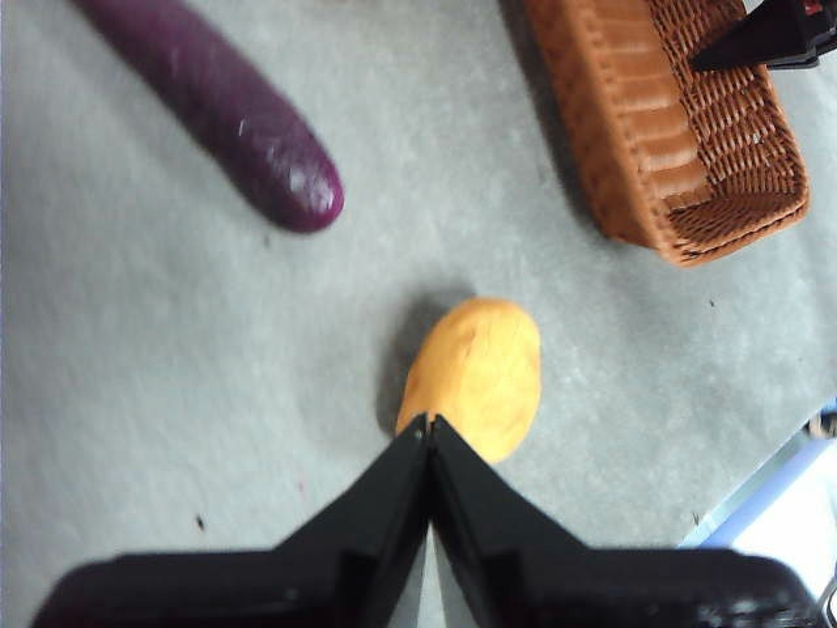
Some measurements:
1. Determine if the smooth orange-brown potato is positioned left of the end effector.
nope
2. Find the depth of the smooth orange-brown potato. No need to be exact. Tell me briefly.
Looks like 0.26m.
